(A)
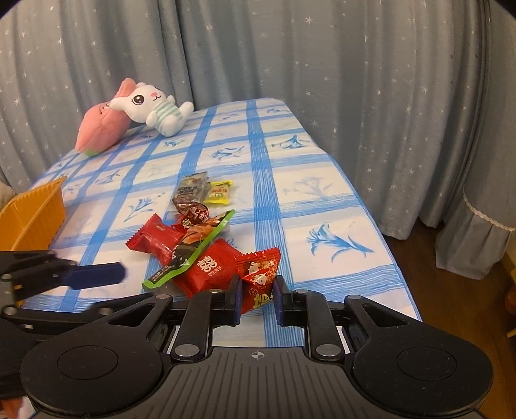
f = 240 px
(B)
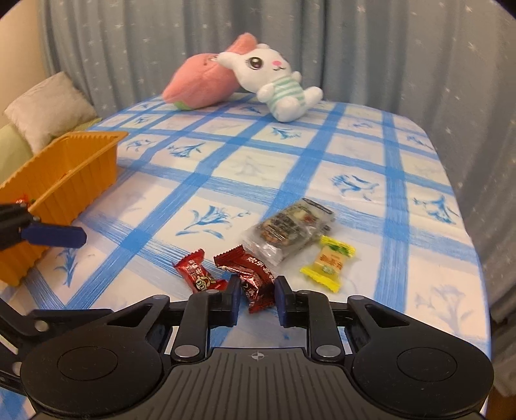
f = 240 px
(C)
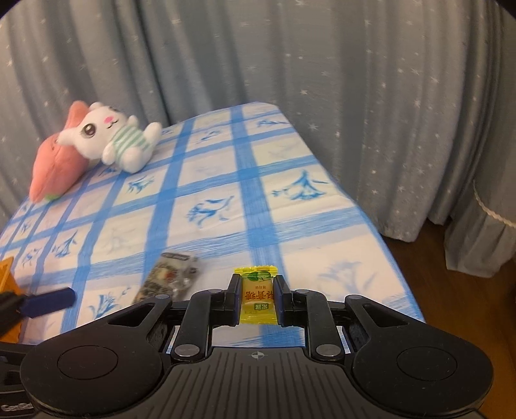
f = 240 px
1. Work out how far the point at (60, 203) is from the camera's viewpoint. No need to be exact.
397 mm.
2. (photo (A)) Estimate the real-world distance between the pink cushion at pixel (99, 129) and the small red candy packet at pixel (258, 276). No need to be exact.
595 mm.
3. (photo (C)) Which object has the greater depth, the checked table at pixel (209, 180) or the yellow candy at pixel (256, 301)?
The checked table.
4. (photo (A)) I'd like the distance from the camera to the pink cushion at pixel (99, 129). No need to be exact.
482 mm.
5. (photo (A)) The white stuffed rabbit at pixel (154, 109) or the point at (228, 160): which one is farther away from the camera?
The white stuffed rabbit at pixel (154, 109).
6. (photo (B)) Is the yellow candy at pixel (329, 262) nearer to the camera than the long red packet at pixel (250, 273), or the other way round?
The long red packet.
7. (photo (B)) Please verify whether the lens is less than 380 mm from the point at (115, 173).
Yes.
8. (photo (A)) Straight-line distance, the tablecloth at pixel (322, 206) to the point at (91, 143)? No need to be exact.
569 mm.
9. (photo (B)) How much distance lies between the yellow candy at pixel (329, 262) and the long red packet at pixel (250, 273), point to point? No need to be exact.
70 mm.
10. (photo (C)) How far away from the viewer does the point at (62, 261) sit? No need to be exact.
265 mm.
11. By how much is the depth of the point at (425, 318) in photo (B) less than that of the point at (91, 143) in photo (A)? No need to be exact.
337 mm.
